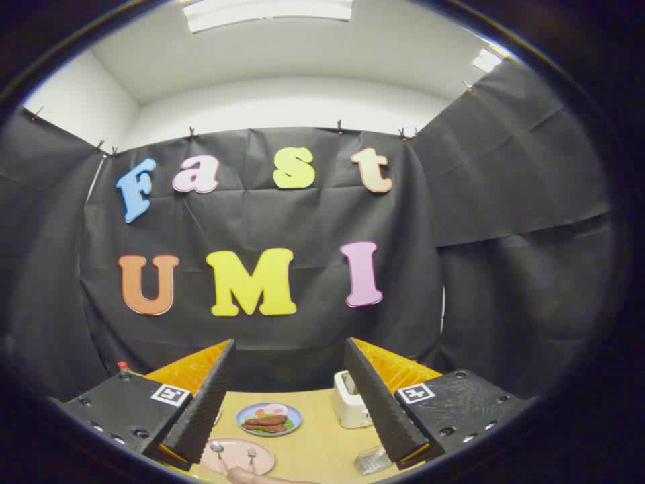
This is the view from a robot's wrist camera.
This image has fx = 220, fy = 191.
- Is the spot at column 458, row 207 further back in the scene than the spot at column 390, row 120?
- no
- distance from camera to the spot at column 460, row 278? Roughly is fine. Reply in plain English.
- About 80 cm from the camera.
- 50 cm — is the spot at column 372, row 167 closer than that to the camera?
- no
